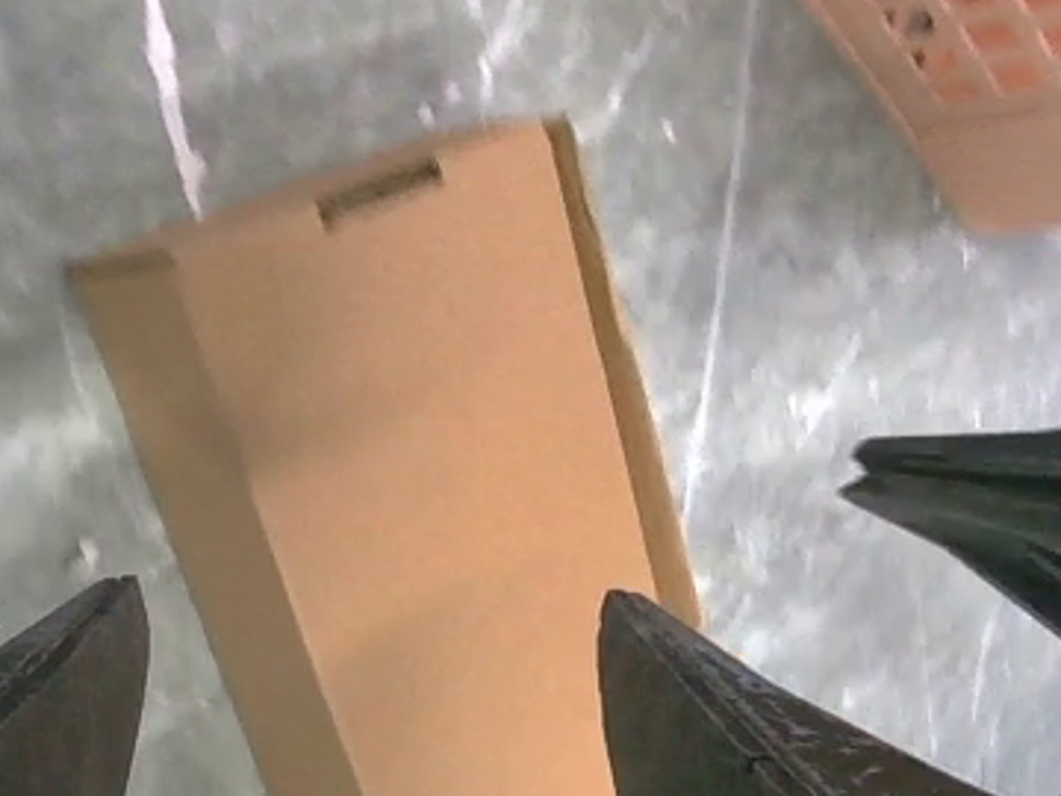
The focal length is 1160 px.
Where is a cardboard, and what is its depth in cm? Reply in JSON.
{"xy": [372, 367], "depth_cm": 21.8}
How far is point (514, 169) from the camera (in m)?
0.234
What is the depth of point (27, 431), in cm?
23.2
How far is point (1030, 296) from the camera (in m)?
0.493
